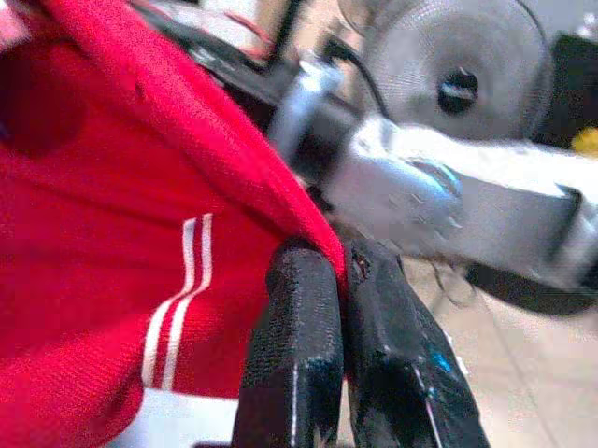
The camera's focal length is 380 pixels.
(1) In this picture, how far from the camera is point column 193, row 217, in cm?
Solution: 12.5cm, roughly.
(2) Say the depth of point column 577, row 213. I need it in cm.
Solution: The camera is 16.6cm from point column 577, row 213.
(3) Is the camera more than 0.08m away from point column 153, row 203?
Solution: Yes.
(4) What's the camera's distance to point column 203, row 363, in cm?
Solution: 10.4cm.
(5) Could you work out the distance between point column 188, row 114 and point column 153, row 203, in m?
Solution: Looks like 0.060m.
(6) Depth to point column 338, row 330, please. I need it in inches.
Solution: I'd estimate 2.5in.
